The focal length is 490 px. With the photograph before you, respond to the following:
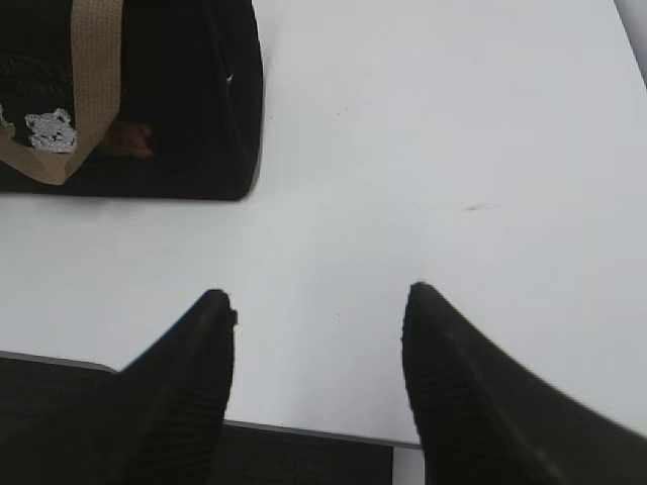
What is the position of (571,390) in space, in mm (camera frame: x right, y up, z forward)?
(154, -104, 313)

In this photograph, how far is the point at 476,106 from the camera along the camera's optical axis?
448 millimetres

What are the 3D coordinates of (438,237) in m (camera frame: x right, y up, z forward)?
(0.085, -0.010, 0.373)

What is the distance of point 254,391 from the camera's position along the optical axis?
0.308 m

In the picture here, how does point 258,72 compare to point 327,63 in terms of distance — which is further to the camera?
point 327,63

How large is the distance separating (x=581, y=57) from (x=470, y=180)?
0.665 ft

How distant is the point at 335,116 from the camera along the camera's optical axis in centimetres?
43.8

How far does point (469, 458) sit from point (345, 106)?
39.4 cm

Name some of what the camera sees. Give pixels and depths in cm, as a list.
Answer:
- bag (173, 91): 30.6 cm

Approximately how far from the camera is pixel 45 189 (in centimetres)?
38.0

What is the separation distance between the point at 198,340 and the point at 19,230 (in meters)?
0.342

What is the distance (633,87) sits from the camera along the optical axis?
46.7cm

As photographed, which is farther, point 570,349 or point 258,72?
point 258,72

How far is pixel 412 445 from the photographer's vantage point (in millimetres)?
295

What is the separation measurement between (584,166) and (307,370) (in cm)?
28.4

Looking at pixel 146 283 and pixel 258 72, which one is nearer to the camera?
pixel 146 283

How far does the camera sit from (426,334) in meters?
0.101

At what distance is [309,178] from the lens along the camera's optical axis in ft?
1.315
